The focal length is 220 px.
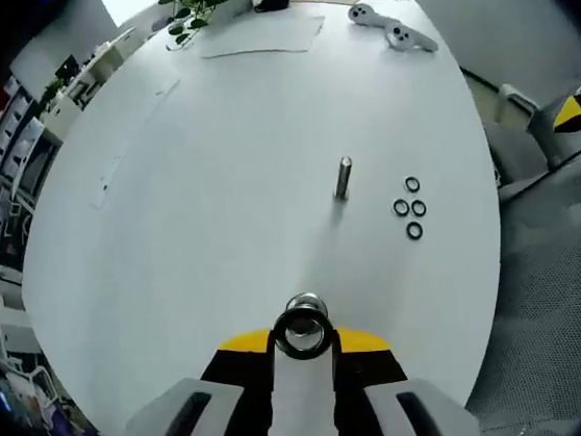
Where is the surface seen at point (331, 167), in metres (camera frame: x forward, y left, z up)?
(0.232, -0.044, 0.055)

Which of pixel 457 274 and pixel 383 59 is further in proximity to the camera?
pixel 383 59

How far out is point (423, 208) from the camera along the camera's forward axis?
203 millimetres

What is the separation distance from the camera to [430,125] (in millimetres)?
239

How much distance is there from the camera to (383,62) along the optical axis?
0.297m

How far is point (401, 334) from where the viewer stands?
0.166 metres

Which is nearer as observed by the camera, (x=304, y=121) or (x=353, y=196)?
(x=353, y=196)

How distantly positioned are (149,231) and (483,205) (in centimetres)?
41.8

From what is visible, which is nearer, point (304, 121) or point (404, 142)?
point (404, 142)

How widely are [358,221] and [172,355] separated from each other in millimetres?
249

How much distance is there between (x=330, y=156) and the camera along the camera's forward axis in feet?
0.776

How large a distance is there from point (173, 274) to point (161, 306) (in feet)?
0.136

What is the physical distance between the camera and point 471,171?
0.689 feet

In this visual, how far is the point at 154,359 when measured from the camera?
7.23 inches

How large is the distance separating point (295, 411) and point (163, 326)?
0.549 ft

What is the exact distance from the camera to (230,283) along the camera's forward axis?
0.669 feet

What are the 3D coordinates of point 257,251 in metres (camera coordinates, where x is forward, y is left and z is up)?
(0.211, 0.032, -0.032)
